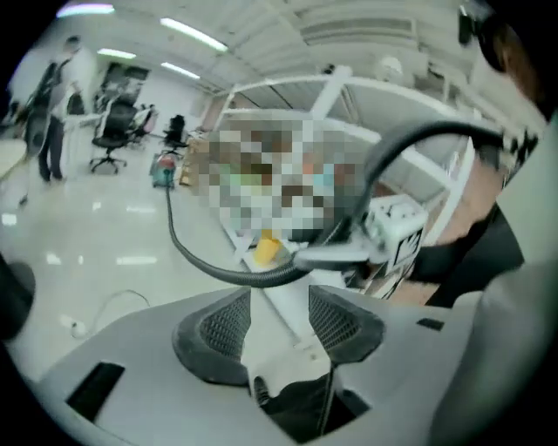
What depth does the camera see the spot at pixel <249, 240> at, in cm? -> 119.8 centimeters.
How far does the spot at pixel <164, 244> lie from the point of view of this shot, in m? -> 0.962 meters.
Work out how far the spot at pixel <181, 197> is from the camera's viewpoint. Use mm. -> 1675 millimeters.
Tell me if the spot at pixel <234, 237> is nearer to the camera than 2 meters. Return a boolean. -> True
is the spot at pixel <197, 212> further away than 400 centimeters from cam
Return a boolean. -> False
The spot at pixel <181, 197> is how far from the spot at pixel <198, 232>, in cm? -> 79.4 centimeters.
